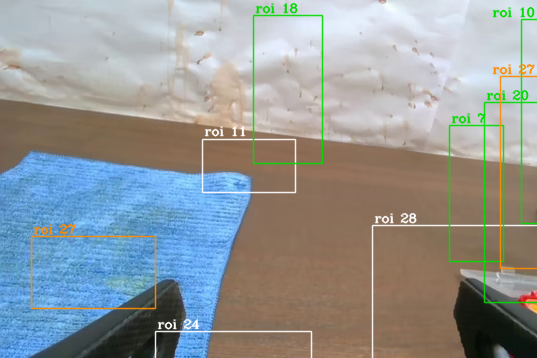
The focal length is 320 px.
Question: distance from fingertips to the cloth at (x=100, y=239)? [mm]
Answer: Around 311 mm

